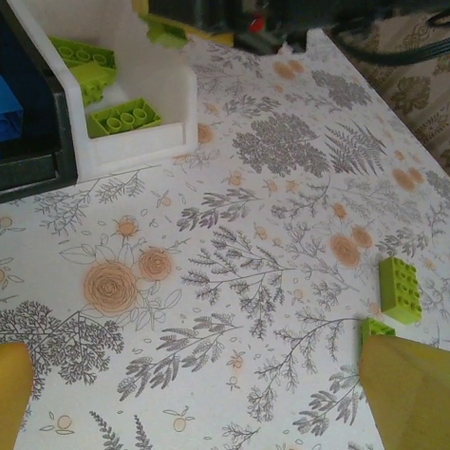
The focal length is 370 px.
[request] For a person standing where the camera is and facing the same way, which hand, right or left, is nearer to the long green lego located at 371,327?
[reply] Right.
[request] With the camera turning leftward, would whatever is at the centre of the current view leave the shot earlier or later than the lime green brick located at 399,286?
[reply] Later.
